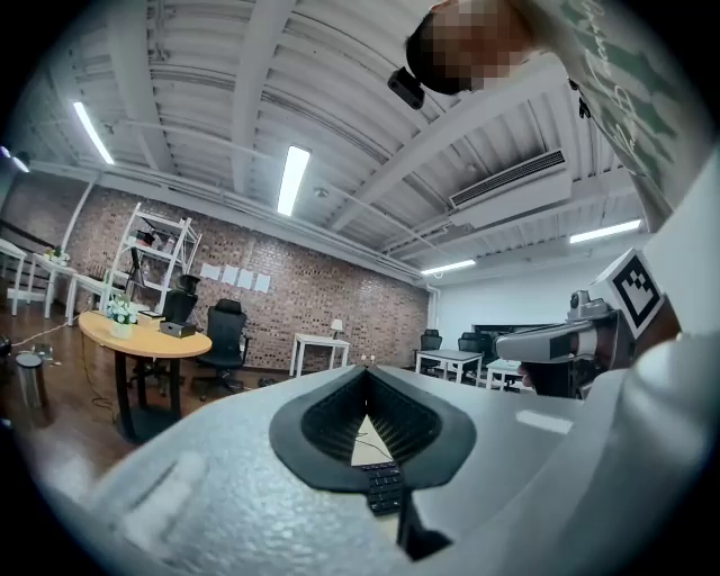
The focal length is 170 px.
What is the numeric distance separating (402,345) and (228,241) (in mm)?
4396

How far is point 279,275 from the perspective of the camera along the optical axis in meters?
2.79

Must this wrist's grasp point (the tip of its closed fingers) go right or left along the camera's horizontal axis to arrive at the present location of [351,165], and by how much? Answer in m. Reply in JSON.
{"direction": "left", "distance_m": 0.162}

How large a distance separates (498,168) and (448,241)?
1470mm

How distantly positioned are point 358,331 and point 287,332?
1459mm

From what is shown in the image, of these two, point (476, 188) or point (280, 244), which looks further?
point (280, 244)

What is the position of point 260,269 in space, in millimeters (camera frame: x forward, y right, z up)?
(2620, -1760, 233)

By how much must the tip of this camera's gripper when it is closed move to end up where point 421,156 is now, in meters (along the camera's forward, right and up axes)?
(1.257, 0.550, 1.277)

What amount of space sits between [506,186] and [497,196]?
0.17m

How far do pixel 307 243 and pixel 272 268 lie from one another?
801 millimetres

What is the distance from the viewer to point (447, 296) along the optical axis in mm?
4537

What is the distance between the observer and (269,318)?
260.4cm

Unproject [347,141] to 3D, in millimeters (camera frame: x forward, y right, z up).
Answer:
(1548, -184, 1579)

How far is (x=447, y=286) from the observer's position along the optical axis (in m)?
4.61

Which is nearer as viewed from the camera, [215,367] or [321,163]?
[215,367]

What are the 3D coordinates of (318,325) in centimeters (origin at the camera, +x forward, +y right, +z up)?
(307.4, -84.2, -80.6)

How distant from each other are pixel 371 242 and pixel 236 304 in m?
2.90

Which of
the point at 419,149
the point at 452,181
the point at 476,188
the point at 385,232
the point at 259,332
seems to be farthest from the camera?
the point at 385,232

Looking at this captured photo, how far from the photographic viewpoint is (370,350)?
3634 mm

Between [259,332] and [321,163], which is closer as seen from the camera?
[321,163]

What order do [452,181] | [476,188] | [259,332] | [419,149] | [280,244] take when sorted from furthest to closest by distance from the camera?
[280,244] → [259,332] → [452,181] → [476,188] → [419,149]

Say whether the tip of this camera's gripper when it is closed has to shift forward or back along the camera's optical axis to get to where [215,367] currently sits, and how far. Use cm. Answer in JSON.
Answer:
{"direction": "forward", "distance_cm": 119.6}

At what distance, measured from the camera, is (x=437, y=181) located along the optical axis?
1927 mm

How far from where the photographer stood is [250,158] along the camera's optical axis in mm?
1718

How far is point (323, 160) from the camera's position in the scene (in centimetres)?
184.6

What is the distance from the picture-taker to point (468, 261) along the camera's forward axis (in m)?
2.78

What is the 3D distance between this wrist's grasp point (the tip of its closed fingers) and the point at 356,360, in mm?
3659
